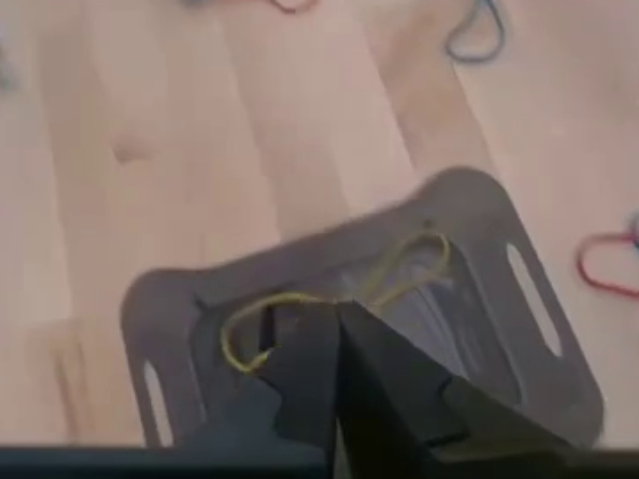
the surface at (57, 239) distance from lens - 0.371m
camera range to the surface at (255, 303) - 0.348m
sensor-to-surface at (234, 9) distance - 0.412m
depth reading for the surface at (54, 166) - 0.386m
d(the surface at (57, 239), the surface at (196, 8)) - 0.195m
depth of the surface at (613, 157) - 0.363m
